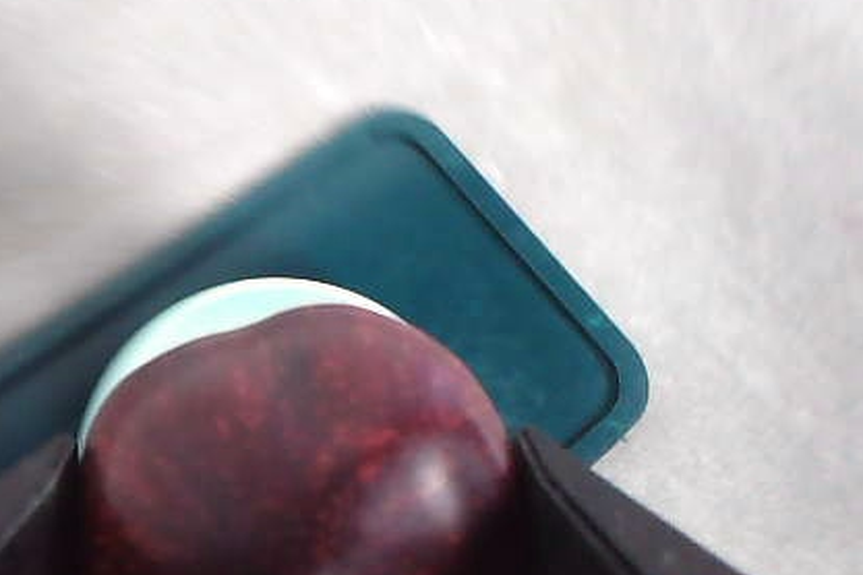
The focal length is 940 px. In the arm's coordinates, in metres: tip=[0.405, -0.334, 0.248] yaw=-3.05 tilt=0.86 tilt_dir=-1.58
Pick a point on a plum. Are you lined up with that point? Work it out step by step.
Plum: at (299, 547)
Spot straight below the gripper: (306, 460)
Offset right in the picture ~ -0.003 m
Offset up in the picture ~ -0.015 m
Picture right, in the arm's axes = (cos(yaw), sin(yaw)) = (cos(-3.05), sin(-3.05)) = (-0.996, -0.091)
Picture up, in the arm's axes = (-sin(yaw), cos(yaw)) = (0.091, -0.996)
Move = offset right * picture right + offset up * picture up = -0.003 * (-0.996, -0.091) + (-0.015) * (0.091, -0.996) = (0.002, 0.015) m
New position = tip + move = (0.405, -0.334) + (0.002, 0.015) = (0.407, -0.319) m
Distance to move = sqrt(0.002**2 + 0.015**2) = 0.015 m
Lined up (within 0.02 m)? 0.015 < 0.02, so yes
